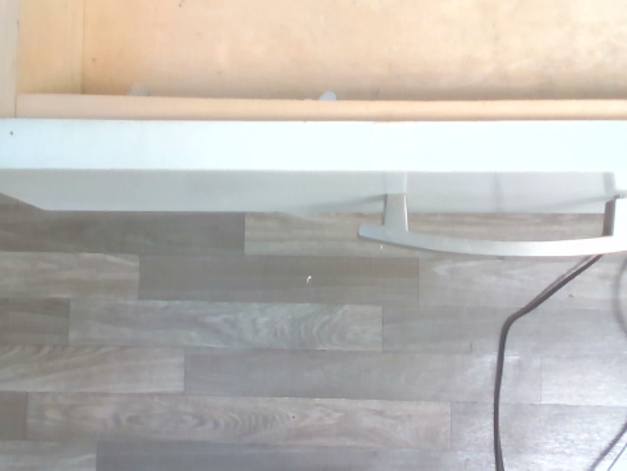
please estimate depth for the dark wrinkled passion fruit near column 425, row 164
I can't tell, because I don't see any dark wrinkled passion fruit.
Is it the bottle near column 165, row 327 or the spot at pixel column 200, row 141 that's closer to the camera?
I don't see the bottle anywhere in the frame.
Need the farther of the spot at pixel column 538, row 263 and the spot at pixel column 526, row 50 from the camera.
the spot at pixel column 538, row 263
Is the spot at pixel column 515, row 50 nearer to the point the photo was taken from than the spot at pixel column 152, row 425?
yes
